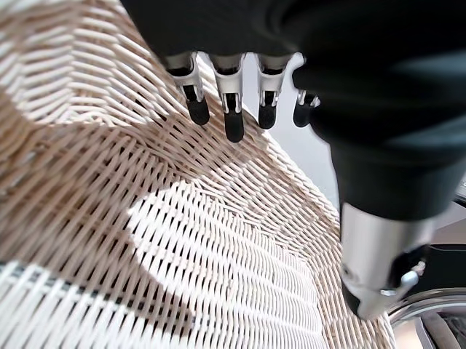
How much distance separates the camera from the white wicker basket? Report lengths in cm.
12.6 centimetres
